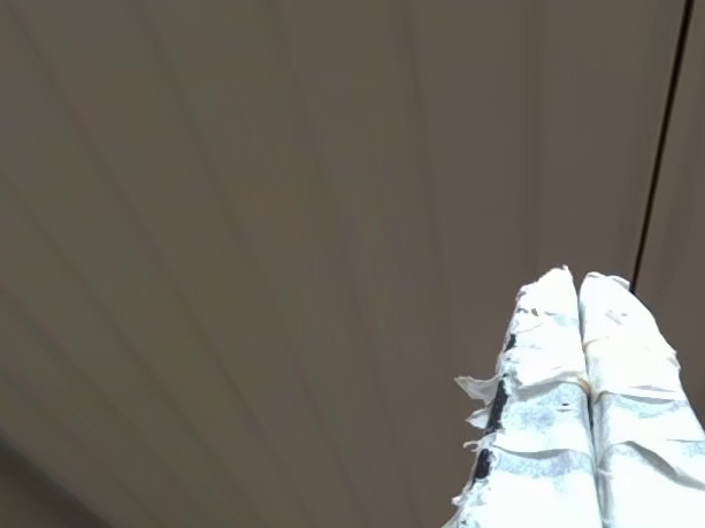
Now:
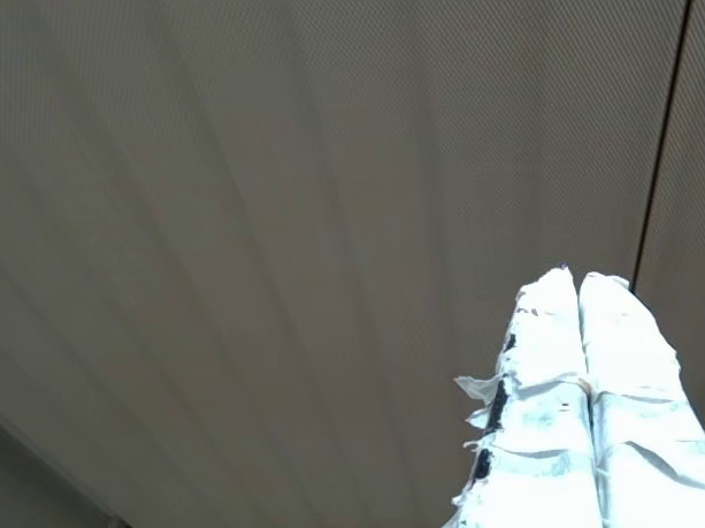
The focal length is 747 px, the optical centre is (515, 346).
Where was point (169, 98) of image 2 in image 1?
[312, 419]
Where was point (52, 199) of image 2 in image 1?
[224, 454]
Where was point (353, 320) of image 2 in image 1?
[408, 505]
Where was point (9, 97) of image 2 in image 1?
[215, 418]
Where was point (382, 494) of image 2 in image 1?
out of view
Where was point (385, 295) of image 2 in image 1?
[432, 495]
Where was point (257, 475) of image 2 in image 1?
out of view
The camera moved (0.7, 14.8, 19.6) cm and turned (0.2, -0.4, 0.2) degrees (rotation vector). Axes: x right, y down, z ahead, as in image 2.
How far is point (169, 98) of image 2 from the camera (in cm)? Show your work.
Same point in image 1: (312, 419)
Lens distortion: small
Without the rotation = (312, 419) rotated by (-0.2, 0.4, -0.2) degrees = (318, 422)
Parallax in y = 422 - 98 = 324 px
Pixels from centre = 422 - 346 = 76 px
Depth = (focal length * move down - pixels from centre * move ahead) / parallax = (747 * 14.8 - 76 * 19.6) / 324 = (11055.6 - 1489.6) / 324 = 9566 / 324 = 29.5 cm
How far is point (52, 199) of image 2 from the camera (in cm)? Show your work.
Same point in image 1: (224, 454)
Lens distortion: small
Without the rotation = (224, 454) rotated by (-0.2, 0.4, -0.2) degrees = (230, 457)
Parallax in y = 457 - 199 = 258 px
Pixels from centre = 457 - 346 = 111 px
Depth = (focal length * move down - pixels from centre * move ahead) / parallax = (747 * 14.8 - 111 * 19.6) / 258 = (11055.6 - 2175.6) / 258 = 8880 / 258 = 34.4 cm
